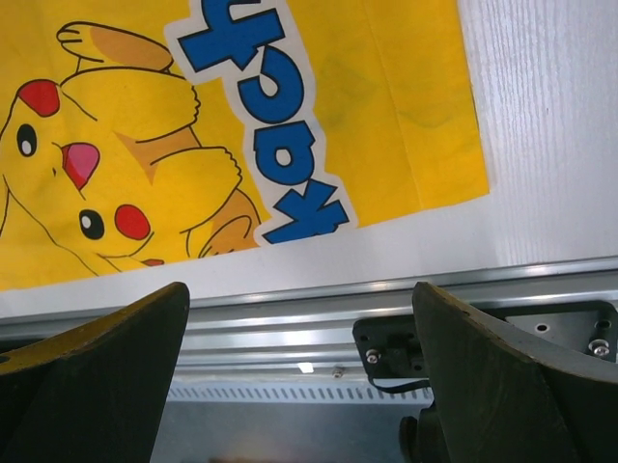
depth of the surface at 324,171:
27 cm
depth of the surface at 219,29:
23 cm
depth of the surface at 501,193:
25 cm
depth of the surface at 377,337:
34 cm
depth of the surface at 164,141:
28 cm
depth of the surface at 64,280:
40 cm
